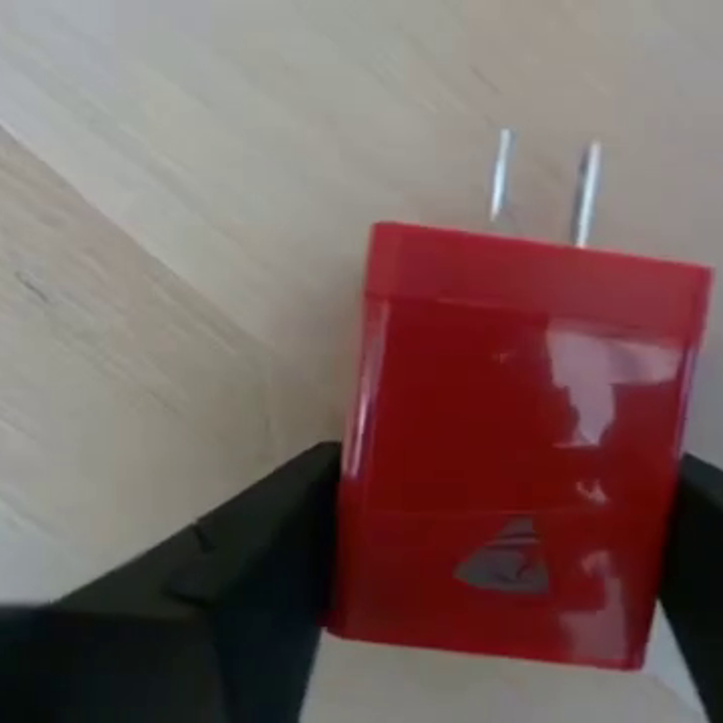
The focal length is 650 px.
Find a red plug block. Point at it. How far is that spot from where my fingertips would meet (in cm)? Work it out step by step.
Where the fingertips would meet: pixel (496, 471), depth: about 10.9 cm
Red plug block: pixel (531, 342), depth: about 8.5 cm
Ahead = object depth - fingertip depth = 8.5 - 10.9 = -2.4 cm
Right of the fingertips: about 0.2 cm
Down from the fingertips: about -2.1 cm
Straight-line distance = sqrt(ahead^2 + right^2 + down^2) = sqrt((-2.4)^2 + 0.2^2 + (-2.1)^2) = 3.2 cm
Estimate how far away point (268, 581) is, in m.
0.07
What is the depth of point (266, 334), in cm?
10.7
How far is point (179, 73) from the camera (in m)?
0.10
